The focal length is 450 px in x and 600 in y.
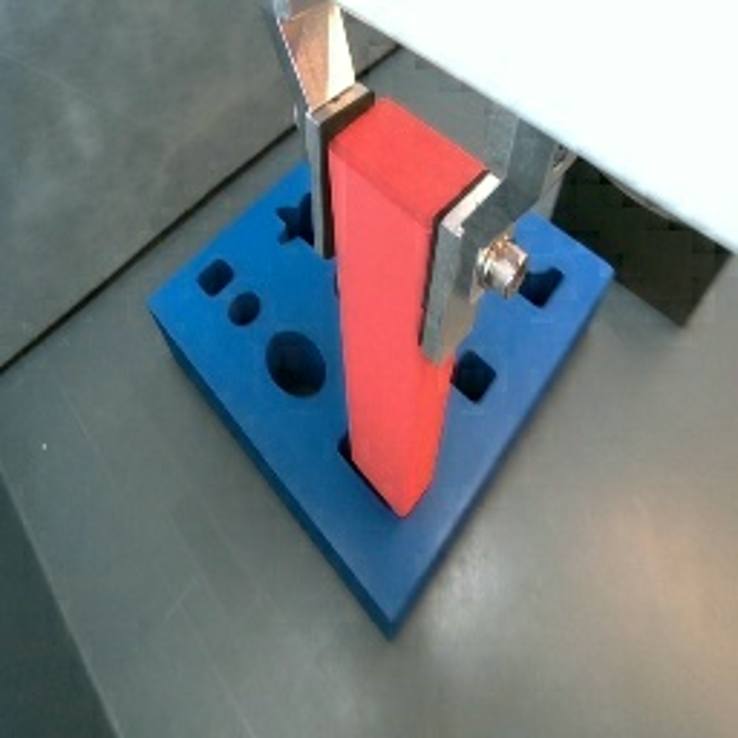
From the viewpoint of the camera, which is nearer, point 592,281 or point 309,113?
point 309,113

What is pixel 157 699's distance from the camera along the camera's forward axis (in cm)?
24.9

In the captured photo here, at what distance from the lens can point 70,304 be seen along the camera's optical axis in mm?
369

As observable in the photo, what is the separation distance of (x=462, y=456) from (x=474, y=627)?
75mm

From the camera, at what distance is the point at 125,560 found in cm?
28.3

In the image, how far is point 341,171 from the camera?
5.19 inches

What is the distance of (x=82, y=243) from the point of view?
372 millimetres

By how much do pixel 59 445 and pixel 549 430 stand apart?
34.6cm

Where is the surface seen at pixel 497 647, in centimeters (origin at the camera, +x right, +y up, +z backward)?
(7.7, -11.6, -25.1)

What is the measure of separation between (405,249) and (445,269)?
1.4 cm

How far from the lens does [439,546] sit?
22.9 cm

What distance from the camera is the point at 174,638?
0.861 ft

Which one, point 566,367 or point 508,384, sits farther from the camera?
point 566,367

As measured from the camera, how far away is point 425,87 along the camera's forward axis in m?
0.485

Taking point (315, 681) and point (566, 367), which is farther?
point (566, 367)

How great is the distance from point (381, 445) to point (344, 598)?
0.098 meters

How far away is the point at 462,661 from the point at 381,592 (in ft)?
0.221

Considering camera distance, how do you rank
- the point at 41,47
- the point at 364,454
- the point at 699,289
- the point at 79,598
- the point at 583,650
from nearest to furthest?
the point at 364,454
the point at 583,650
the point at 79,598
the point at 699,289
the point at 41,47

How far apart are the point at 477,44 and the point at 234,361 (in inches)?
9.09

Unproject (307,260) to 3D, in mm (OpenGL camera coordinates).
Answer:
(-37, 59, -317)

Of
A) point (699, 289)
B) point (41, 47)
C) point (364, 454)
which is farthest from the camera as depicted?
point (41, 47)

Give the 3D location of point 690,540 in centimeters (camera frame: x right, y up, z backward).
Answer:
(19.9, -7.6, -27.0)

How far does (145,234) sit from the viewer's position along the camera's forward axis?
1.298 feet
